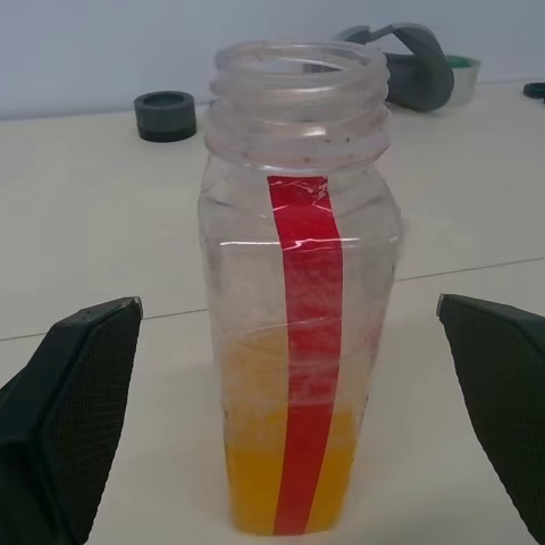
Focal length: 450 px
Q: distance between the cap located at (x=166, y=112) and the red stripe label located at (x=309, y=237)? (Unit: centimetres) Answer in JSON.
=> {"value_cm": 39.0}
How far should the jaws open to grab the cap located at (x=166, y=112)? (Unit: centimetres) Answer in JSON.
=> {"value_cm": 5.8}
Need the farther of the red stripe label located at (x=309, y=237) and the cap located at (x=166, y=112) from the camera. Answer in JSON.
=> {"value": "cap"}
